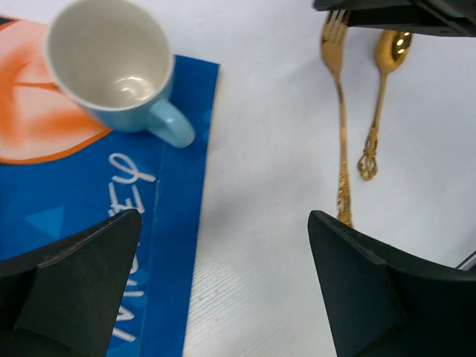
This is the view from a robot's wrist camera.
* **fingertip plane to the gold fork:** 12.6 centimetres
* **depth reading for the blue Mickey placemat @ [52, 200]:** 26.6 centimetres
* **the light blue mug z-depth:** 23.8 centimetres
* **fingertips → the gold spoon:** 32.3 centimetres
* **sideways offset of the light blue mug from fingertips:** 9.9 centimetres to the left
